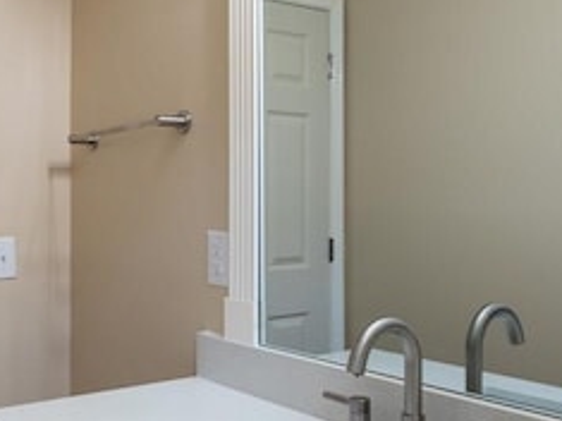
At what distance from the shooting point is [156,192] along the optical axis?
1684 millimetres

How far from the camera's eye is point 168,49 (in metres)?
1.65

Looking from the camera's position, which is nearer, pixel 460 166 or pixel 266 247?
pixel 460 166

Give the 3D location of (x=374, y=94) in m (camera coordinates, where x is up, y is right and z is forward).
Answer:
(0.22, 0.16, 1.33)

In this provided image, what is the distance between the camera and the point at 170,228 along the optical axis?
1.64 m

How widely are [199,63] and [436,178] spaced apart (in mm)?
621

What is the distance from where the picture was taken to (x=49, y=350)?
6.50ft

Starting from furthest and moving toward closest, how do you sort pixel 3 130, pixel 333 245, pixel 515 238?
pixel 3 130 → pixel 333 245 → pixel 515 238

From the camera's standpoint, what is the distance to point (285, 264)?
1424 millimetres

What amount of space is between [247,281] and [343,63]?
0.48 meters

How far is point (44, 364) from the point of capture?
6.47 feet

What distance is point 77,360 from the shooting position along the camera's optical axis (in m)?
1.98

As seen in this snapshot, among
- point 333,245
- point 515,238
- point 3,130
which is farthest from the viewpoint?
point 3,130

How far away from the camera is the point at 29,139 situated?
194 centimetres

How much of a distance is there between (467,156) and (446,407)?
1.34 feet

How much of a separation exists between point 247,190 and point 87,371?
0.88m

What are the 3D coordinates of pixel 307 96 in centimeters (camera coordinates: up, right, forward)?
(23, 4, 141)

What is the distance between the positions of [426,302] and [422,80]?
39cm

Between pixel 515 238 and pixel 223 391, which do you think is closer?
pixel 515 238

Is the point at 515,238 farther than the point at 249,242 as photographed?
No

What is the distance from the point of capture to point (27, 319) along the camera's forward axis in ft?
6.34

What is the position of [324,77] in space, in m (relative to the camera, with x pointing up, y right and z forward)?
(0.26, 0.07, 1.40)

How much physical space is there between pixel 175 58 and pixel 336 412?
895mm
